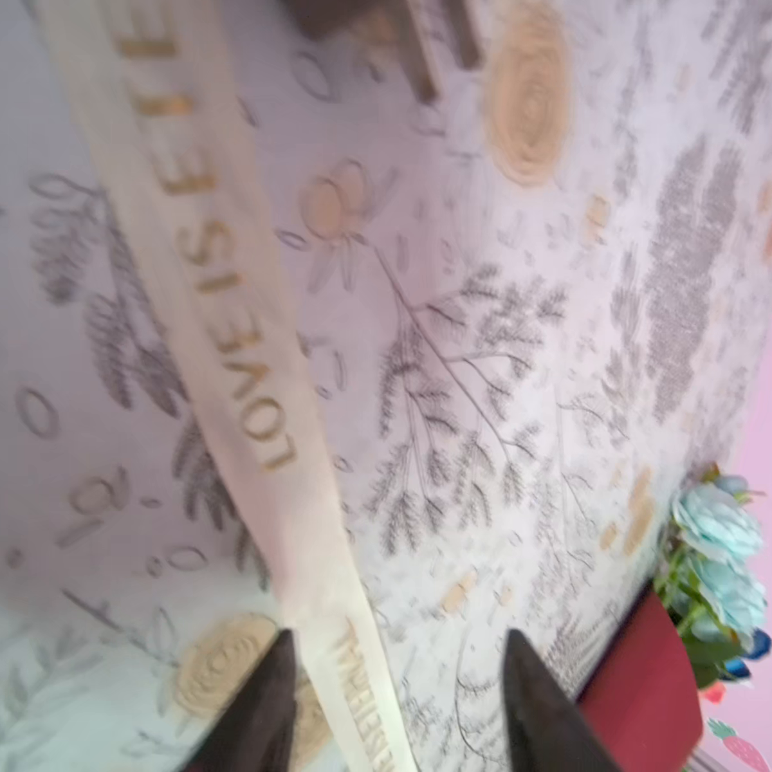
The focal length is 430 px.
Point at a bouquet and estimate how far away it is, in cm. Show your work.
Position in the image: (713, 599)
Endpoints: (701, 479), (718, 681)
Size in the image = sqrt((718 - 701)**2 + (681 - 479)**2) = 203 px
Actual size ~ 15.6 cm
Depth = focal length * actual size / size in the image = 430 * 15.6 / 203 = 33.0 cm
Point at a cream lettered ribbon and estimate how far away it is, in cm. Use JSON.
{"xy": [143, 57], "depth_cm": 6.5}
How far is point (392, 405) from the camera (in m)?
0.119
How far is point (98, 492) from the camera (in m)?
0.078
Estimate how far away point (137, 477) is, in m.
0.082
